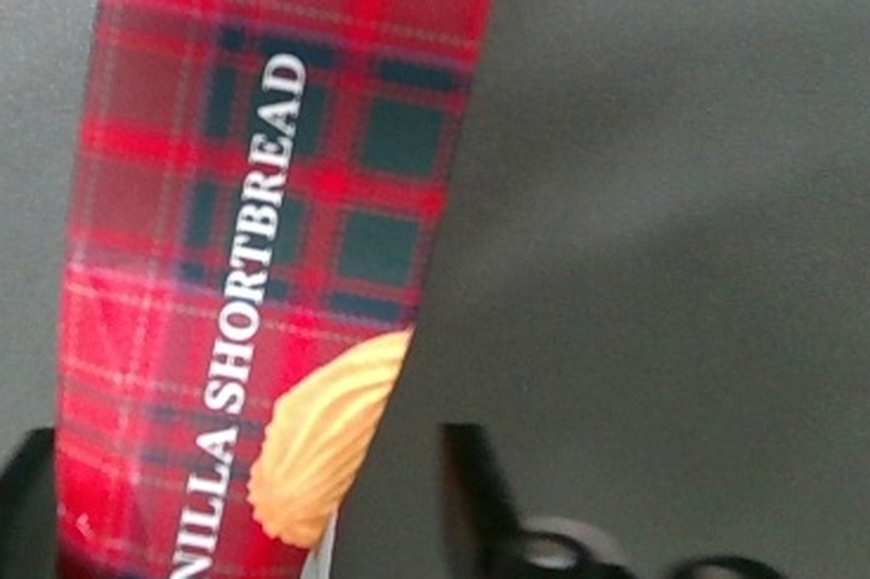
In the end effector frame, the vertical misalignment between the approach axis and the tartan carton at (265, 194) is 5.9 centimetres up.
Centering the tool tip on the tartan carton at (265, 194) calls for a sideways translation of 0.6 centimetres to the right.
